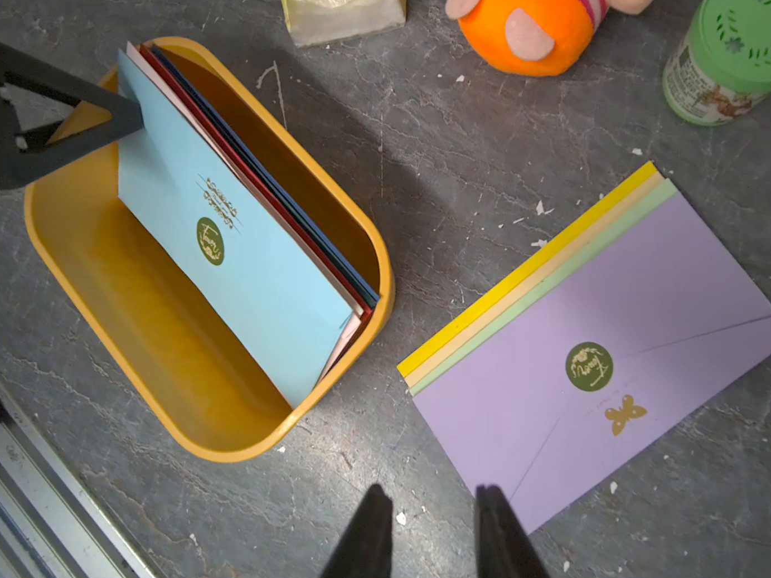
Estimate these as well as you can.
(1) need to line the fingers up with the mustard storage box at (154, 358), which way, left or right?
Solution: left
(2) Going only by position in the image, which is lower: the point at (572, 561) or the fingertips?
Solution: the point at (572, 561)
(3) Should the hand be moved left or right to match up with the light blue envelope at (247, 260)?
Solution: left
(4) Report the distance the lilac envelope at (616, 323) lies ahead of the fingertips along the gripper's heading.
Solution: 15.4 centimetres
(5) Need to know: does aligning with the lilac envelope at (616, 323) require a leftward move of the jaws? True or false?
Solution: false
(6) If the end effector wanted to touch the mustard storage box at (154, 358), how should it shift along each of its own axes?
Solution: left by 18.6 centimetres, then down by 5.8 centimetres, then forward by 13.3 centimetres
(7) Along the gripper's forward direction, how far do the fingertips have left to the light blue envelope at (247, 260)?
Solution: 15.3 centimetres
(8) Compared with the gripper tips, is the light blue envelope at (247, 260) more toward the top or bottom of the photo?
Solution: top
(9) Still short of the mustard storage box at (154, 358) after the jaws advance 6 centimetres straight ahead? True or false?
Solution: true
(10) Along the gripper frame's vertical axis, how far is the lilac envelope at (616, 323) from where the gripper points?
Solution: down by 4.4 centimetres
